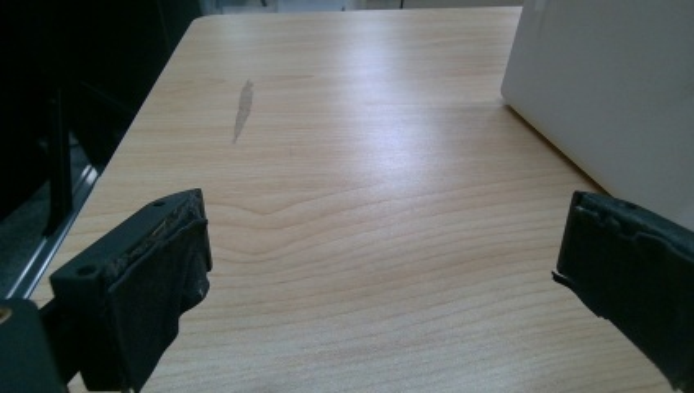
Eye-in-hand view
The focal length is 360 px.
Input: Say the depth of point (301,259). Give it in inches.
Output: about 6.1 inches
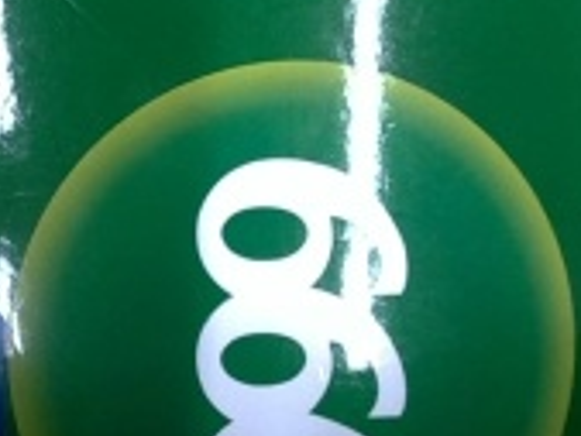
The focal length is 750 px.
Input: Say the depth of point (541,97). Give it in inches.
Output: about 3.1 inches
